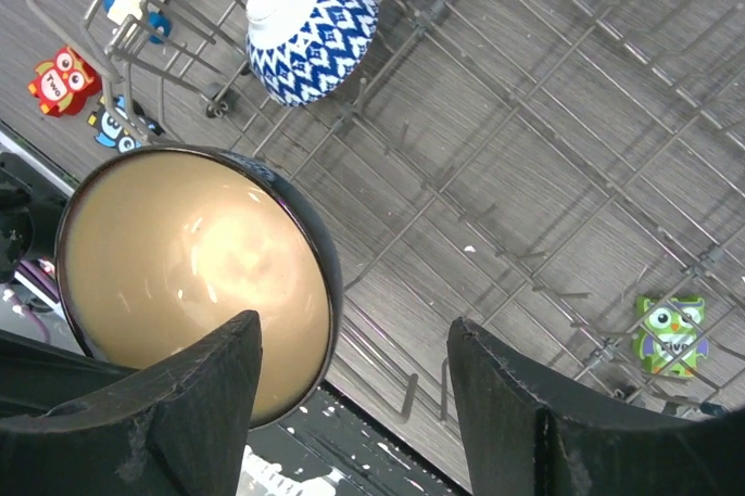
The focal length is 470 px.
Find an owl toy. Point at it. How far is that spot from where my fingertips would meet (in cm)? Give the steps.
Where the fingertips would meet: pixel (353, 323), depth: about 14.9 cm
Owl toy: pixel (65, 84), depth: about 47.7 cm
Ahead = object depth - fingertip depth = 47.7 - 14.9 = 32.8 cm
Right of the fingertips: about -30.1 cm
Down from the fingertips: about -20.5 cm
Straight-line distance = sqrt(ahead^2 + right^2 + down^2) = sqrt(32.8^2 + (-30.1)^2 + (-20.5)^2) = 49.0 cm
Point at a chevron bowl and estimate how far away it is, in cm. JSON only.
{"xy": [308, 35], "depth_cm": 33.0}
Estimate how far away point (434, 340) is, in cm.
45.6
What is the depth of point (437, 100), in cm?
43.4
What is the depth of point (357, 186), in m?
0.454
